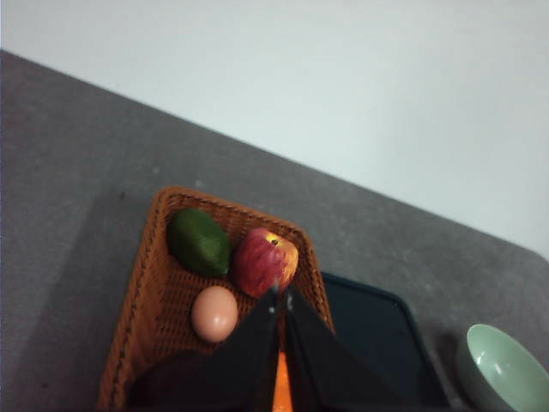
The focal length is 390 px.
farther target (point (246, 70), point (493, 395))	point (246, 70)
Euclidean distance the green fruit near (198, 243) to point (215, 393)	34.1 centimetres
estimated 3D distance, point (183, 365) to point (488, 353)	45.7 centimetres
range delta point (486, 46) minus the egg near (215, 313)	37.0 centimetres
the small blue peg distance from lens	can't see any small blue peg
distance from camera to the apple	40.5 centimetres
